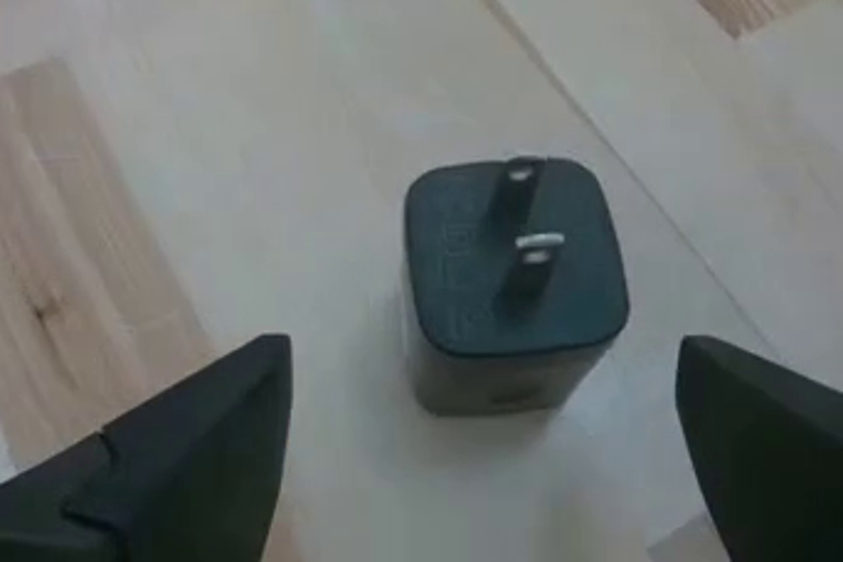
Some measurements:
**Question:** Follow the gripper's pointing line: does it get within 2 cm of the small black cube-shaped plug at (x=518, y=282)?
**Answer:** yes

